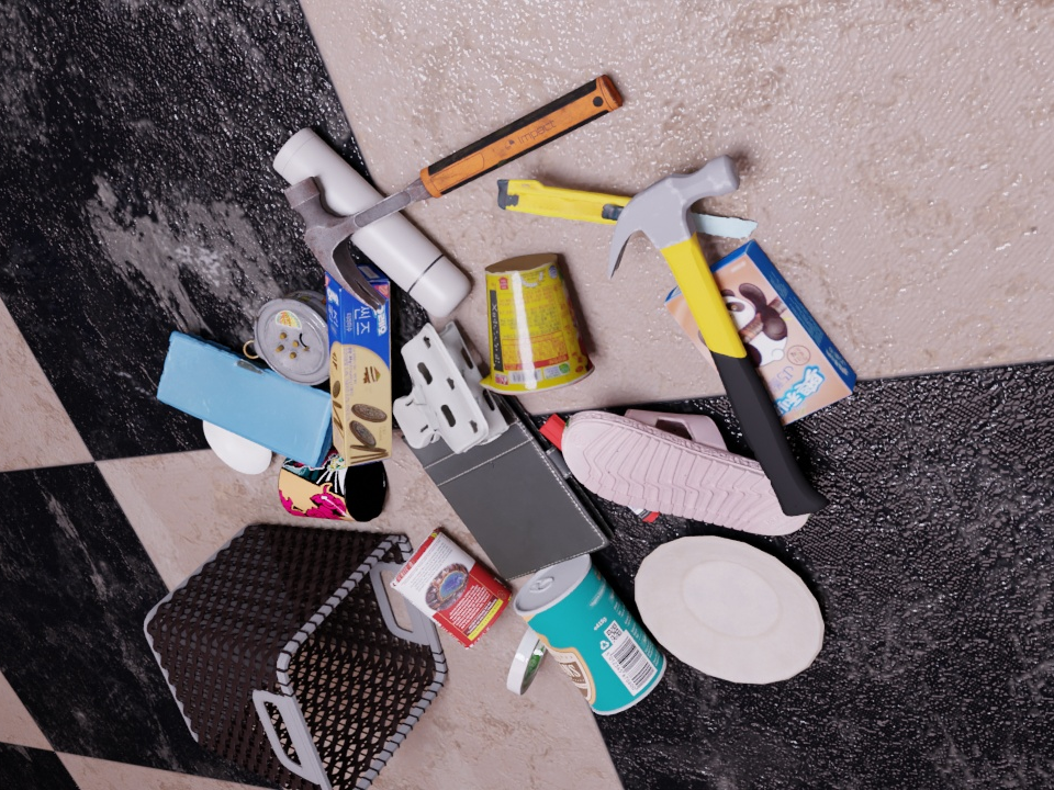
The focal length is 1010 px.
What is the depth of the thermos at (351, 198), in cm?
97.8
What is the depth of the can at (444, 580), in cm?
117.0
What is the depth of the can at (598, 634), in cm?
108.8
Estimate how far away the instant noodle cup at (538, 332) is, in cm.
92.9
